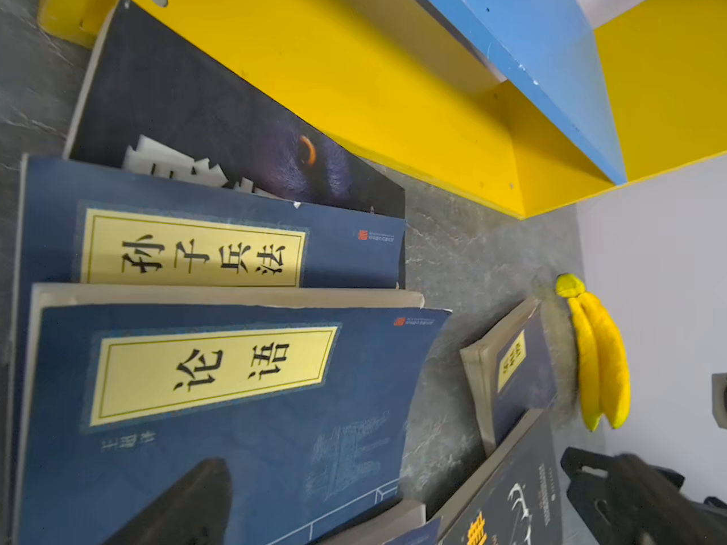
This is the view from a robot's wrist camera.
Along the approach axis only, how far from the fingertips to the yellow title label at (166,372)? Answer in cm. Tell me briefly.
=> That'd be 4.9 cm.
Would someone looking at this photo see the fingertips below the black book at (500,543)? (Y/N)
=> N.
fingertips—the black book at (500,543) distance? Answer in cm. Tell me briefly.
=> About 29.4 cm.
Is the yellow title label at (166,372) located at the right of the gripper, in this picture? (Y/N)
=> N
